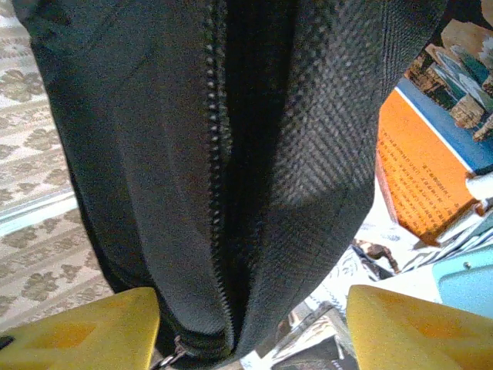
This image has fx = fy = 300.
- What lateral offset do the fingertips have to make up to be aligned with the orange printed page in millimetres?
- right by 94 mm
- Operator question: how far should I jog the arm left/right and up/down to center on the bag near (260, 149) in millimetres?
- right by 2 mm, up by 50 mm
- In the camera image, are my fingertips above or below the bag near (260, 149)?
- below
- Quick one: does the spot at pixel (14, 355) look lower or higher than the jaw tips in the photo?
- lower
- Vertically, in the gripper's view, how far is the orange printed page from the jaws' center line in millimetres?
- up by 9 mm
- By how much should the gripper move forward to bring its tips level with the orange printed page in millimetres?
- 77 mm
